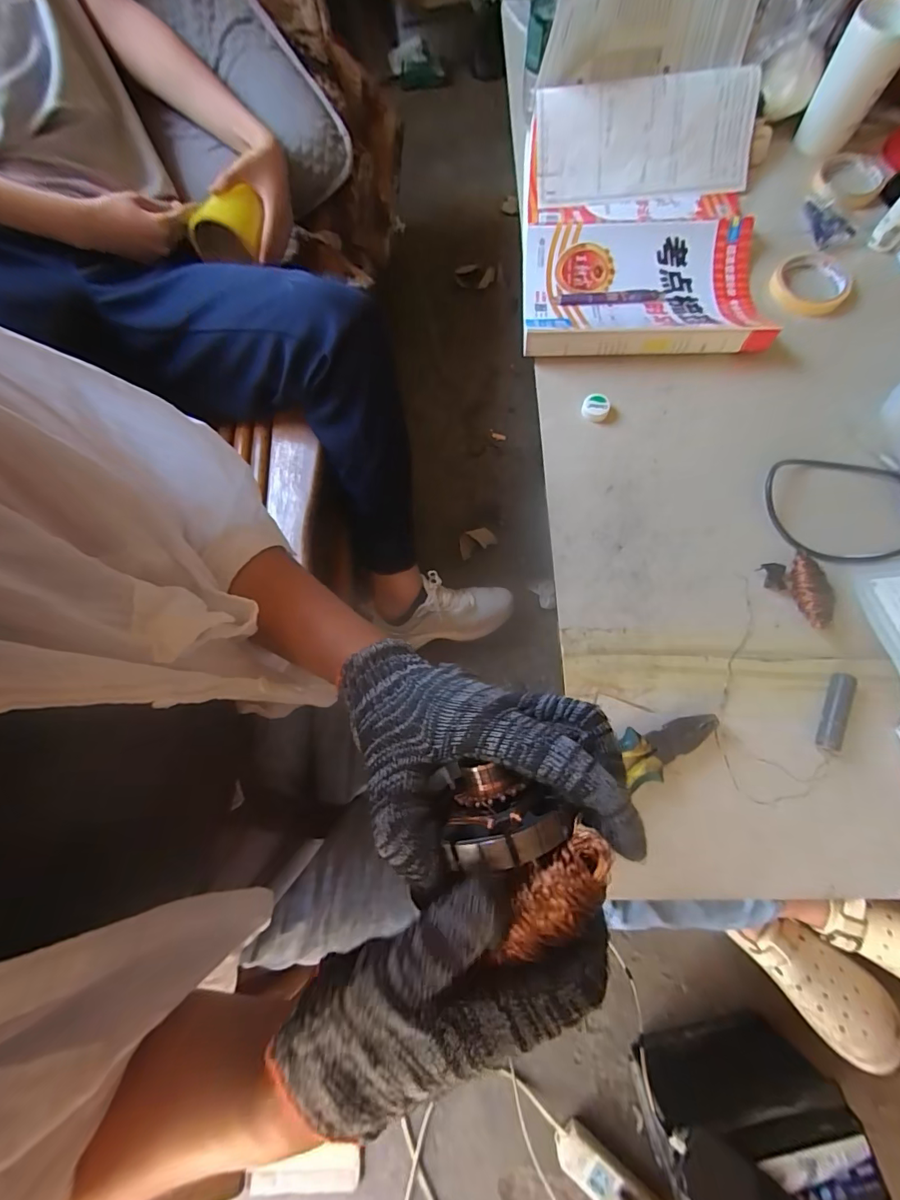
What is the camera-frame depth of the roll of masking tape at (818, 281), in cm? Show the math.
Edge pixels: (768, 285), (853, 285)
Actual span across the view ≈ 11.0 cm
Span in the image = 853 − 768 = 85 px
Focal length ≈ 440 px
Distance = focal length × actual span / span in the image = 440 × 11.0 / 85 = 56.9 cm
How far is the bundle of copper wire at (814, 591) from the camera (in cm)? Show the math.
Edge pixels: (794, 557), (828, 626)
Actual span across the view ≈ 7.9 cm
Span in the image = √((828 − 794)² + (626 − 557)²) = 77 px
Distance = focal length × actual span / span in the image = 440 × 7.9 / 77 = 45.1 cm
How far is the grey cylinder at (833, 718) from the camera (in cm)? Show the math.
Edge pixels: (845, 673), (826, 752)
Actual span across the view ≈ 7.6 cm
Span in the image = √((845 − 826)² + (752 − 673)²) = 81 px
Distance = focal length × actual span / span in the image = 440 × 7.6 / 81 = 41.3 cm
